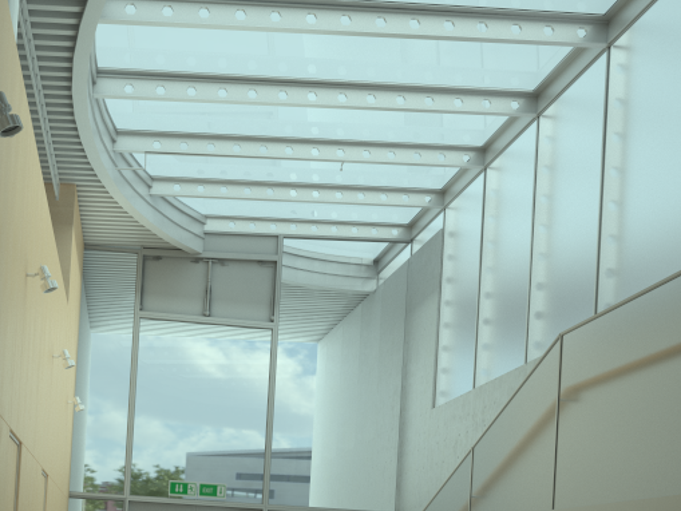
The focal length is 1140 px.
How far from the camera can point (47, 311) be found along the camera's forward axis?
32.9 ft

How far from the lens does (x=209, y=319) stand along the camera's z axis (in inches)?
649

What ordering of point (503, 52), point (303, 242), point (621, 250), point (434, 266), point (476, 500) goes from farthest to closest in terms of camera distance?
point (303, 242), point (434, 266), point (503, 52), point (621, 250), point (476, 500)

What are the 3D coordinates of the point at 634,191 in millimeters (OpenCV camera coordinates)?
(2394, -469, 9850)

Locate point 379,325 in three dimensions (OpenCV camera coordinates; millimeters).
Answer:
(569, 1031, 16990)

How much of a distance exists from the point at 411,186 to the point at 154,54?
5.09 meters

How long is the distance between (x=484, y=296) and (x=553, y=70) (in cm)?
270

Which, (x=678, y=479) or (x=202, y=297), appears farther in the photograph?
(x=202, y=297)

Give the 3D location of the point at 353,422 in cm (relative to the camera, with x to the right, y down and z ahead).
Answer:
(21, 238, 1655)

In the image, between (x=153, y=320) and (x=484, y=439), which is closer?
(x=484, y=439)

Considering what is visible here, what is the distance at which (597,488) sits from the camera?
19.1ft

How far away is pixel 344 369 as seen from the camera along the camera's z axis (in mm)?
16716

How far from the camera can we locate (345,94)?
12176 millimetres

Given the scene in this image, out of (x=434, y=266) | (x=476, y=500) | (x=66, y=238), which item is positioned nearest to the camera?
(x=476, y=500)

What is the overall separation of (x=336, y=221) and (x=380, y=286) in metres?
1.14

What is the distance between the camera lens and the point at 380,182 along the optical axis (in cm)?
1542

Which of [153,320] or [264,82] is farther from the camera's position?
[153,320]

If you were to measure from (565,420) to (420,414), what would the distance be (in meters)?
9.26

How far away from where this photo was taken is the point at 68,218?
1349cm

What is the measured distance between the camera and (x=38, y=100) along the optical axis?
10.5 meters

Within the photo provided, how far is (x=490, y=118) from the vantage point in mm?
13234

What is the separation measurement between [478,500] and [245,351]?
30.0 feet

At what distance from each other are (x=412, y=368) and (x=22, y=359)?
909 cm
